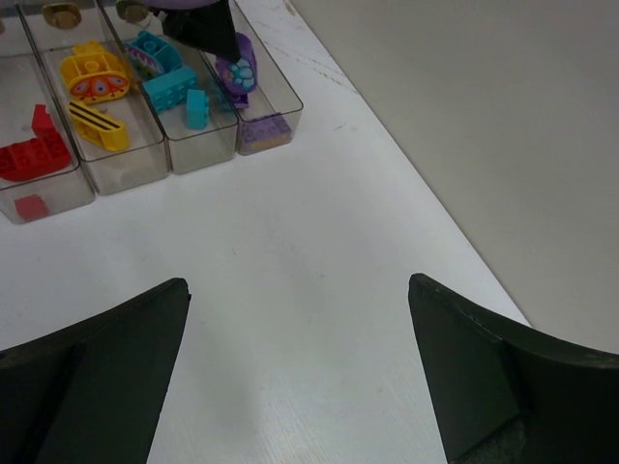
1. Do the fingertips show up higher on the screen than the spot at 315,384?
yes
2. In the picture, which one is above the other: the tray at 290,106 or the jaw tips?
the tray at 290,106
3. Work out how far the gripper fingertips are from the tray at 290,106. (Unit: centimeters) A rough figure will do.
~36 cm
